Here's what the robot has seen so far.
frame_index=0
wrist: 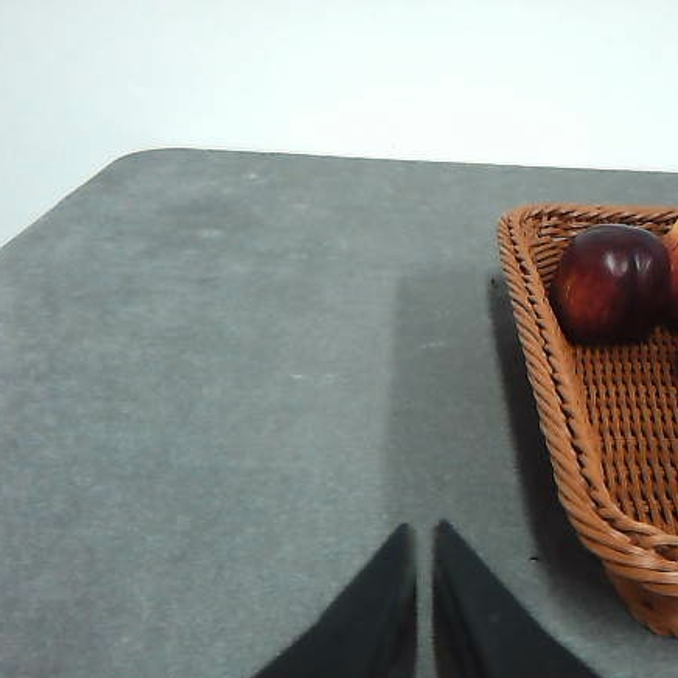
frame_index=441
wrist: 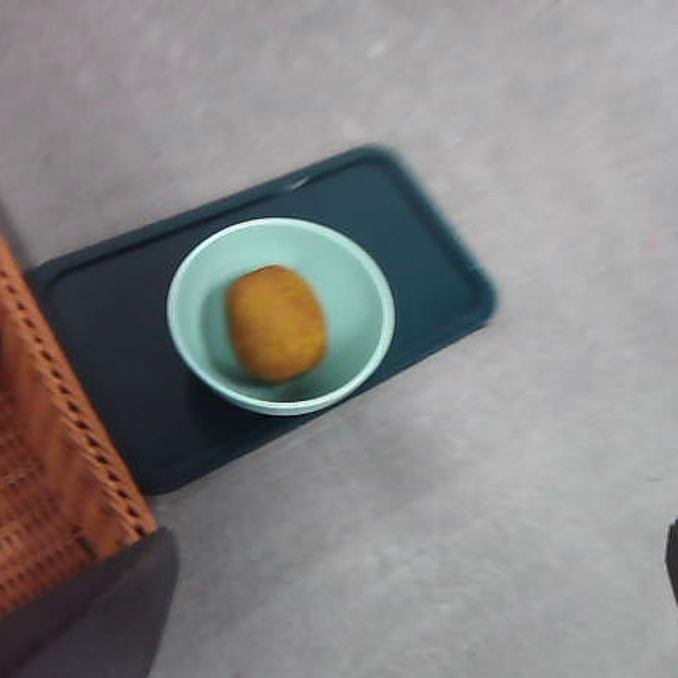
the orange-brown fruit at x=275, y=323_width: 5.4 centimetres
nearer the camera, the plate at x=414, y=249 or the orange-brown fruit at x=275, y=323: the orange-brown fruit
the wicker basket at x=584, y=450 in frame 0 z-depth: 23.1 centimetres
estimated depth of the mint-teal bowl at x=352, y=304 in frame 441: 43.5 centimetres
